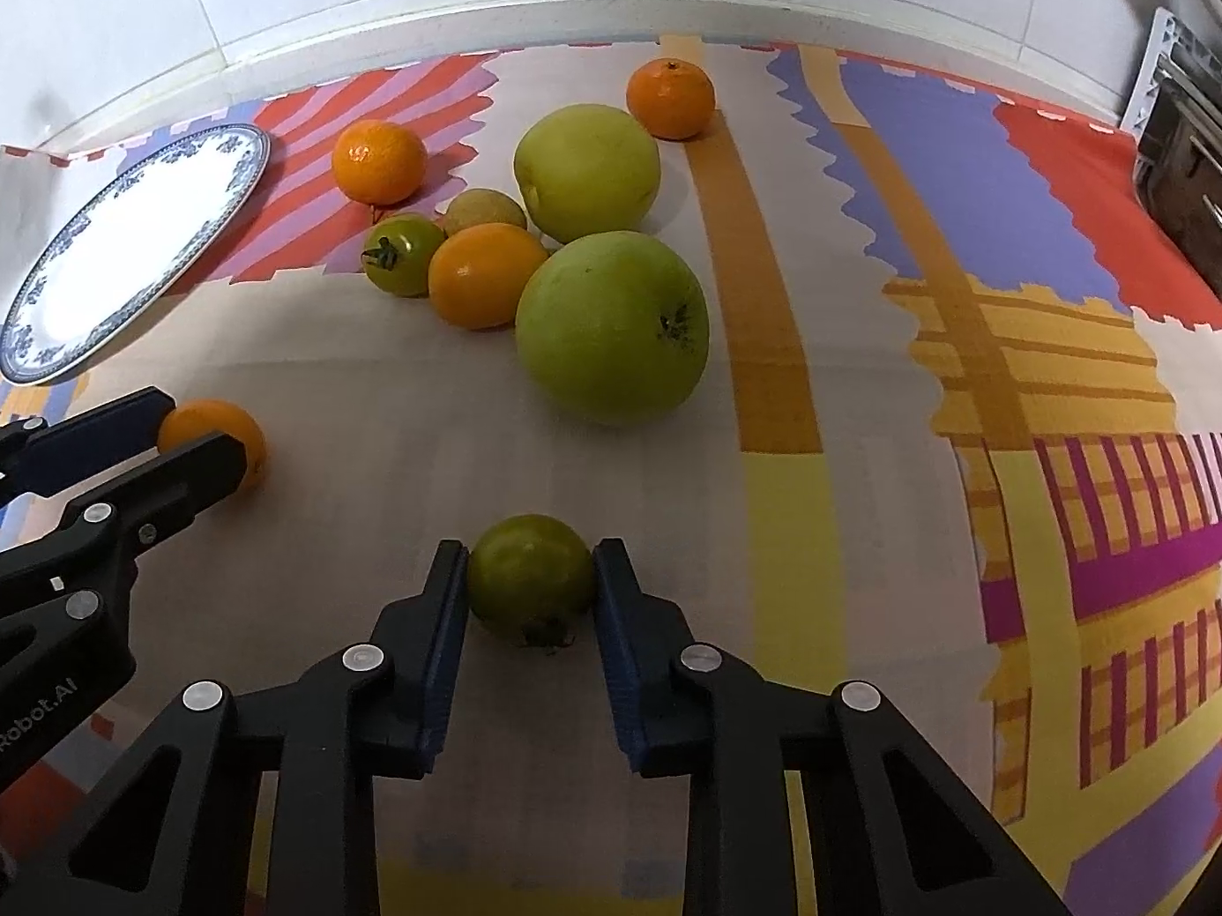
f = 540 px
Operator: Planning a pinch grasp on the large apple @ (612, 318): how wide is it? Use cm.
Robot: 4.7
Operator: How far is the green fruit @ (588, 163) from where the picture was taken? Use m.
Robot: 0.156
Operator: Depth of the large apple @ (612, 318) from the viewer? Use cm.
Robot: 11.6
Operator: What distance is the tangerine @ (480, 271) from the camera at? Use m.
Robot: 0.153
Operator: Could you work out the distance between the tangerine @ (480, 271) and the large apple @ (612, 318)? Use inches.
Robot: 2.1
